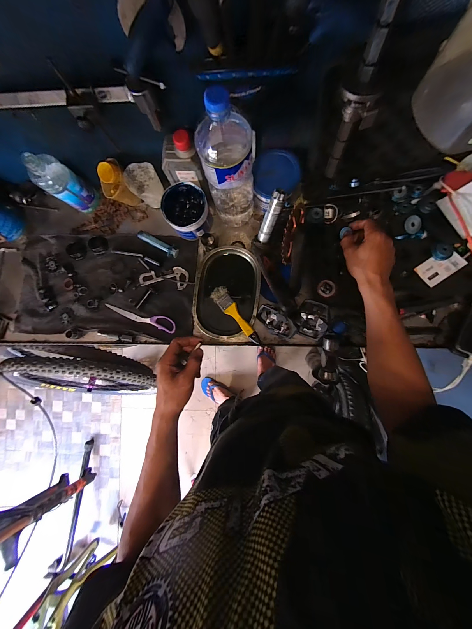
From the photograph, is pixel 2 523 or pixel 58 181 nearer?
pixel 58 181

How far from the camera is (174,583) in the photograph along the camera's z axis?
191mm

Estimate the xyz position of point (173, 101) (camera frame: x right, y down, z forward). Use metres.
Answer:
(-0.105, -0.357, 0.392)

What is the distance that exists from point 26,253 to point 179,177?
482 mm

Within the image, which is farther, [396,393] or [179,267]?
[179,267]

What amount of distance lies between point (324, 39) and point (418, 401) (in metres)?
0.50

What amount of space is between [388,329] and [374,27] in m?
0.39

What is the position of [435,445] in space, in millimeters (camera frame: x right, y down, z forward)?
(231, 151, 271)

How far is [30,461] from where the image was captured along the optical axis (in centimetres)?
146.8

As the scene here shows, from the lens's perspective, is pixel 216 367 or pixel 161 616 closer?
pixel 161 616

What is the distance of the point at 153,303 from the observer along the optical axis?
592 mm

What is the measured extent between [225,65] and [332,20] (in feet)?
0.42

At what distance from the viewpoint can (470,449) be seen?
25.5 centimetres

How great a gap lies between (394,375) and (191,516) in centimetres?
35.3

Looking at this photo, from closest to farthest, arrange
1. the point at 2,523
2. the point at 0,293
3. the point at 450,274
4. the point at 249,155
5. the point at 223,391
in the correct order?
1. the point at 249,155
2. the point at 450,274
3. the point at 0,293
4. the point at 2,523
5. the point at 223,391

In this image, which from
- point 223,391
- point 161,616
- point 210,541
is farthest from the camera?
point 223,391

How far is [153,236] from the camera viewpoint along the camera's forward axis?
23.67 inches

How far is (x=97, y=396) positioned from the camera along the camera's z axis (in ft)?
4.75

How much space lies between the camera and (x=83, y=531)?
147.5cm

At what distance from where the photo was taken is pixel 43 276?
24.77 inches

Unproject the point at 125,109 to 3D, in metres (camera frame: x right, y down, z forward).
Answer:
(-0.196, -0.365, 0.419)

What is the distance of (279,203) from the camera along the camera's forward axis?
473 millimetres

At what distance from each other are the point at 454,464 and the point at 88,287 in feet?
2.46
